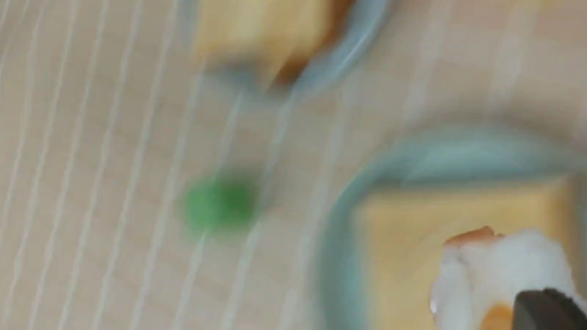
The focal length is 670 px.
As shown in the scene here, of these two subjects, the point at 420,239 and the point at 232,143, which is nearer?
the point at 420,239

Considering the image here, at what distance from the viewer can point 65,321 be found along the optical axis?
23.88 inches

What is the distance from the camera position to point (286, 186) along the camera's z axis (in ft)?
1.45

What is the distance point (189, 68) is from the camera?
0.52 m

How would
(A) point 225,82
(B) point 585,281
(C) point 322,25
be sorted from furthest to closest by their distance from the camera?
(A) point 225,82 → (C) point 322,25 → (B) point 585,281

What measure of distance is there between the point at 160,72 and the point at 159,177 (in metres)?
0.09

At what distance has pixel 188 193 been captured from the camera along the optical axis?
46.1cm

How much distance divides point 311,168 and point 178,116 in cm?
14.6

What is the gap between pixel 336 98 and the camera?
0.42 metres

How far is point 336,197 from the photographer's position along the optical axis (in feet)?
1.35

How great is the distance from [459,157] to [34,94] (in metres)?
0.48

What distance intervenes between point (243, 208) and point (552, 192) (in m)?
0.22

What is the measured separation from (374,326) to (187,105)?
0.25 meters

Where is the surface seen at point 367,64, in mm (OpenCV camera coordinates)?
(46, -62, 414)

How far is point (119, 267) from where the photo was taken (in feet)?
1.83

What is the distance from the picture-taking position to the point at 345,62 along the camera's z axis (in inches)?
16.74

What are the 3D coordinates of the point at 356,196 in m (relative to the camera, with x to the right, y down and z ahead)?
(0.038, 0.019, 0.401)

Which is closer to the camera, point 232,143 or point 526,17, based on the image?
point 526,17

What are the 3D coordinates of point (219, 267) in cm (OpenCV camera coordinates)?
(-5.3, 7.4, 47.9)

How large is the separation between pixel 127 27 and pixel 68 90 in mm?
99

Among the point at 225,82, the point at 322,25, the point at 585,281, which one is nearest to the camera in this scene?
the point at 585,281

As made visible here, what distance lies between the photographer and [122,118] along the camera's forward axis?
575mm
